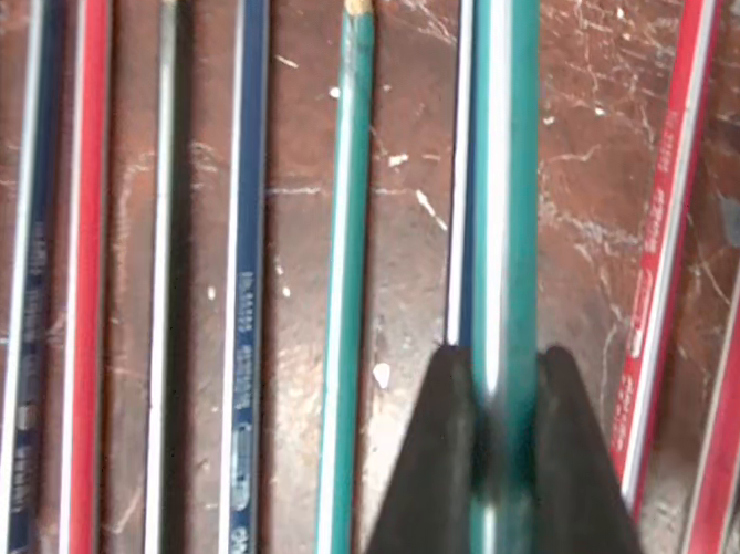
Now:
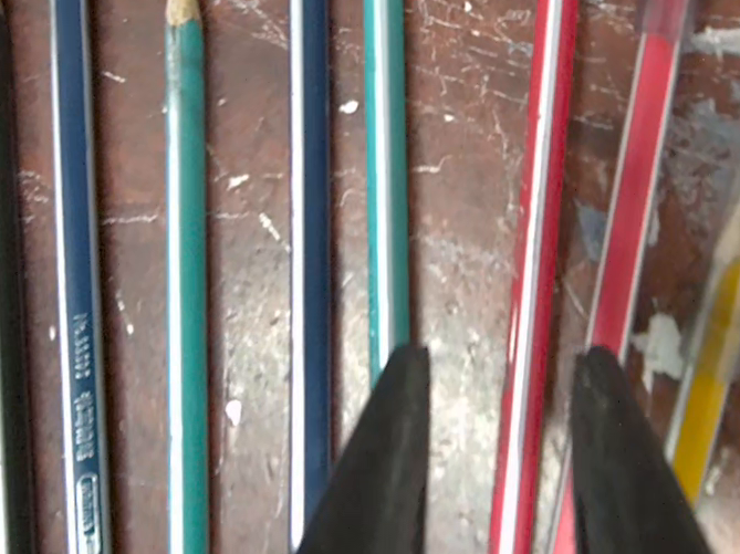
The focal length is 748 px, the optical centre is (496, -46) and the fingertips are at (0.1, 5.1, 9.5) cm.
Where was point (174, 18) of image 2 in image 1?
[352, 9]
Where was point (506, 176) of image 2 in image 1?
[652, 167]
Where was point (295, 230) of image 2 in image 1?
[457, 204]
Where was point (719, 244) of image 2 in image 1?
out of view
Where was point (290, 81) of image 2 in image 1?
[457, 70]
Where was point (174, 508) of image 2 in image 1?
[323, 462]
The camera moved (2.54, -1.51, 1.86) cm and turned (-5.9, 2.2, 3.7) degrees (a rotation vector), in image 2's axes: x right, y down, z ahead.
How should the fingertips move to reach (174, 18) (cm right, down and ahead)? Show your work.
Same point in image 1: (352, 9)
Lens distortion: small
With the camera's turn undone = (352, 9) rotated by (5.9, -2.2, -3.7) degrees = (324, -58)
Shift in x = 324 - 174 = 150 px
Pixels from centre = 324 - 496 = -172 px
Depth = (focal length · move right - pixels from centre · move ahead) / shift = (748 · 2.54 - (-172) · 1.86) / 150 = (1899.92 - (-319.92)) / 150 = 2219.84 / 150 = 14.8 cm
Right of the camera = (x - centre x) · depth / focal length = (174 - 496) · 14.8 / 748 = -6.4 cm
Down from the camera = (y - centre y) · depth / focal length = (18 - (-46)) · 14.8 / 748 = 1.3 cm
From the fingertips = (right, down, depth) - fingertips = (-6.4, 1.3, 14.8) - (0.1, 5.1, 9.5) = (-6.5, -3.8, 5.3) cm
If I closed now, would that point be between the fingertips? no
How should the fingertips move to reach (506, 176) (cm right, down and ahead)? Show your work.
Same point in image 1: (652, 167)
Lens distortion: small
With the camera's turn undone = (652, 167) rotated by (5.9, -2.2, -3.7) degrees = (630, 75)
Shift in x = 630 - 506 = 124 px
Pixels from centre = 630 - 496 = 134 px
Depth = (focal length · move right - pixels from centre · move ahead) / shift = (748 · 2.54 - 134 · 1.86) / 124 = (1899.92 - 249.24) / 124 = 1650.68 / 124 = 13.3 cm
Right of the camera ≈ 0.2 cm
Down from the camera ≈ 3.7 cm
From the fingertips = (right, down, depth) - fingertips = (0.2, 3.7, 13.3) - (0.1, 5.1, 9.5) = (0.1, -1.4, 3.8) cm
If I closed now, would that point be between the fingertips? no
